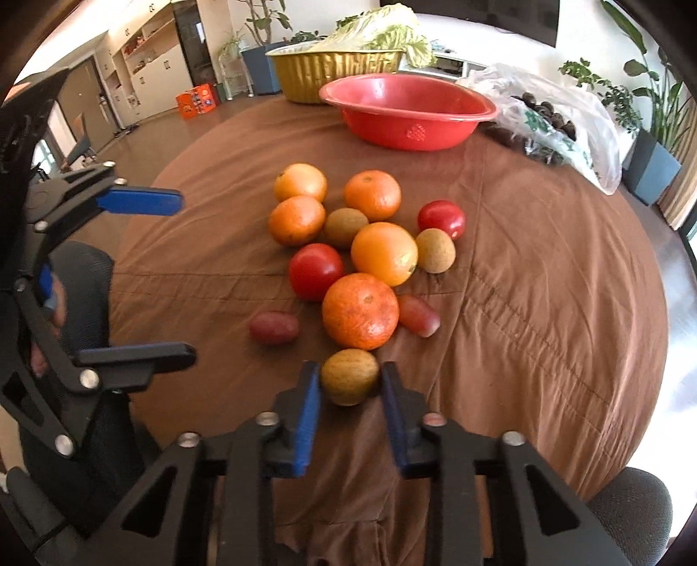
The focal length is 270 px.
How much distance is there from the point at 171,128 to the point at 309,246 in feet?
10.296

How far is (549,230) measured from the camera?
0.176m

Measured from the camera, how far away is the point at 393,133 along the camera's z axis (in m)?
0.209

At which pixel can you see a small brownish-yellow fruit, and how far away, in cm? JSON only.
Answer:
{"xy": [350, 376], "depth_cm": 10.8}

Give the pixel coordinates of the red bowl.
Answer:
(409, 109)

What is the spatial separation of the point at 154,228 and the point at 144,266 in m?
0.053

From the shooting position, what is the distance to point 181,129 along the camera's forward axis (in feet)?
5.900

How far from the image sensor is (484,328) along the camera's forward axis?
137 millimetres

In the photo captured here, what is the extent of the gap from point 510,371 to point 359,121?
0.242m

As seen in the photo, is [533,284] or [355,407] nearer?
[355,407]

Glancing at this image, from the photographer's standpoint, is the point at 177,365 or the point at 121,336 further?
the point at 121,336

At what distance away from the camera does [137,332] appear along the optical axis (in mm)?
150

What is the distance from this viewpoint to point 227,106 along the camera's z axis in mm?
1910

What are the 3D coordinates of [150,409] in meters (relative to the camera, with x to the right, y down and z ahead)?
(-0.125, 0.067, 0.123)

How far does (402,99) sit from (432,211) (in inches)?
9.94

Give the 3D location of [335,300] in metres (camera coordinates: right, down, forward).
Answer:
(-0.006, -0.001, 0.123)

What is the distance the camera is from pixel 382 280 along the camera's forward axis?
0.453 ft

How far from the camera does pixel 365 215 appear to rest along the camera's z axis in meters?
0.167

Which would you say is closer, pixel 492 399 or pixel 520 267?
pixel 492 399

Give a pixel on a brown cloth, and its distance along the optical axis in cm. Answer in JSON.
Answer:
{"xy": [544, 270], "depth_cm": 15.5}
